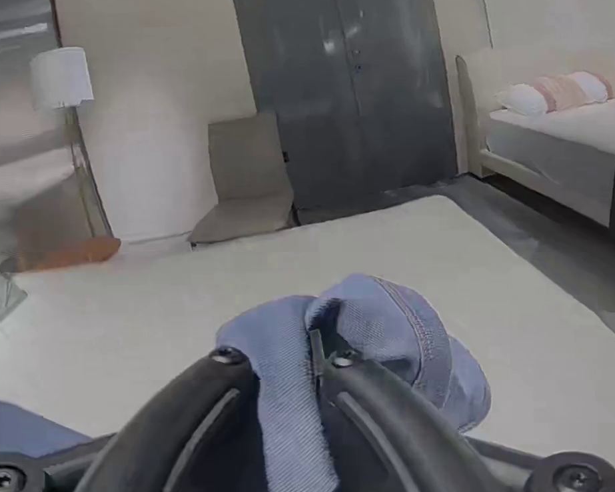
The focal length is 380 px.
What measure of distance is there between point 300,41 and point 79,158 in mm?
1818

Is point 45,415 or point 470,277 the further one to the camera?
point 470,277

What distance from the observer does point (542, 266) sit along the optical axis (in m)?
1.53

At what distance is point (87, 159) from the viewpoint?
2.53 m

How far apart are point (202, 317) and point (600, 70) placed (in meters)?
3.29

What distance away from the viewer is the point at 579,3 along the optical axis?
2237 mm

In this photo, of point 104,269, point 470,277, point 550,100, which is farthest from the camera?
point 550,100

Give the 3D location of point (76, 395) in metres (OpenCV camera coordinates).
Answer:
(-0.442, 0.315, 0.629)

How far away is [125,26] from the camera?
7.111ft

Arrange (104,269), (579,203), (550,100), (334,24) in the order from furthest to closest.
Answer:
(334,24)
(550,100)
(579,203)
(104,269)

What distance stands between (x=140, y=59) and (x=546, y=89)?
2842 millimetres

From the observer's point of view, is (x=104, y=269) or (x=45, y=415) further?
(x=104, y=269)

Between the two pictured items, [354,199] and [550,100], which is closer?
[550,100]

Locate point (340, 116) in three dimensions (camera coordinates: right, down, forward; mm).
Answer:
(237, -915, 2575)

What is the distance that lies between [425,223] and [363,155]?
1.76 meters

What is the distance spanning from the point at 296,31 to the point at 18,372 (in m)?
2.47

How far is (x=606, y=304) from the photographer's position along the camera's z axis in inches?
46.39

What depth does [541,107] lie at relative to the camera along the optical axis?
203.0 cm

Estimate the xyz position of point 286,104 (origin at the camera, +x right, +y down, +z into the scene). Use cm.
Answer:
(-14.4, -98.3, 251.0)

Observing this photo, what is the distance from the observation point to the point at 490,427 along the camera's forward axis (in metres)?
0.45

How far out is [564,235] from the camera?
1705mm

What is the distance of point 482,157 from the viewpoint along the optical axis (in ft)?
8.32

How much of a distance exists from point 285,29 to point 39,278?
2.14m
